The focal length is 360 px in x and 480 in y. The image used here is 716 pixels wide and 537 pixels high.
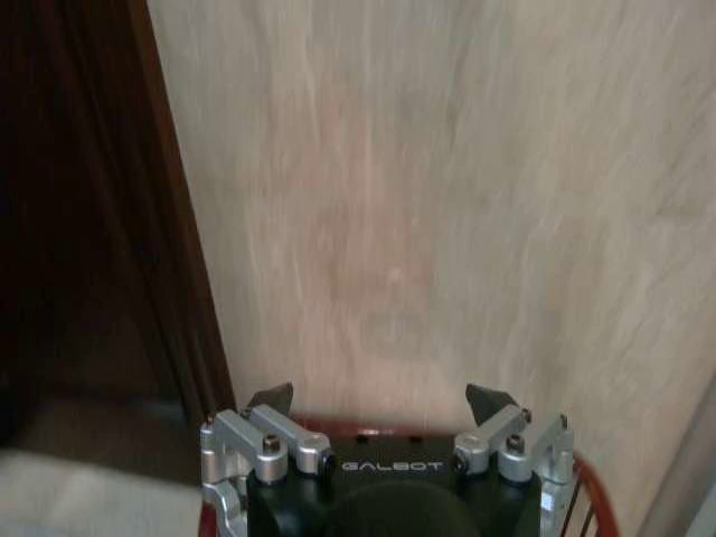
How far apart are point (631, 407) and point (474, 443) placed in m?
0.363

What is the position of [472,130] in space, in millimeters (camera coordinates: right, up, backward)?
(95, 91, -305)

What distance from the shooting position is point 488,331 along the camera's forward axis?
381 millimetres

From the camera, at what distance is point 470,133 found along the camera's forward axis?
0.306 meters

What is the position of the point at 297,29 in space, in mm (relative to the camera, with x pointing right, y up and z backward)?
(-52, 151, -297)

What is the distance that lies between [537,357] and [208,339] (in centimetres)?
37.8

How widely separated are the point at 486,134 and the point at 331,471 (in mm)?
256

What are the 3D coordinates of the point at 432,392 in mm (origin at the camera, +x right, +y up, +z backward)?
(85, -103, -425)

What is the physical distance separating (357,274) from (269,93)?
0.512 feet

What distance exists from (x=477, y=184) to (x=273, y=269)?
22.1cm

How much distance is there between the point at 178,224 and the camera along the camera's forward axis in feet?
1.249

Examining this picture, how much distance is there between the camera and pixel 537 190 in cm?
31.5

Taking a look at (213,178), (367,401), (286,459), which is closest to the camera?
(286,459)

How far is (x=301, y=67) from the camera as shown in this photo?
30.9 centimetres

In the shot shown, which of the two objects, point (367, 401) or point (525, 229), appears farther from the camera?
point (367, 401)

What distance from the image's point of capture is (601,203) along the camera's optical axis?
0.309 meters

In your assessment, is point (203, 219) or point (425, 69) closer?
point (425, 69)

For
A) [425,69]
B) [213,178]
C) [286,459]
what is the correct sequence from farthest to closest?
[213,178] → [425,69] → [286,459]

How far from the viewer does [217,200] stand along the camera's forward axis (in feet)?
1.240

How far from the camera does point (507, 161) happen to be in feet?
1.016

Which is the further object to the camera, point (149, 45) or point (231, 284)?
point (231, 284)

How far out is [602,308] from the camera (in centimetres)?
34.6

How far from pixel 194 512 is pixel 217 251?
545 mm
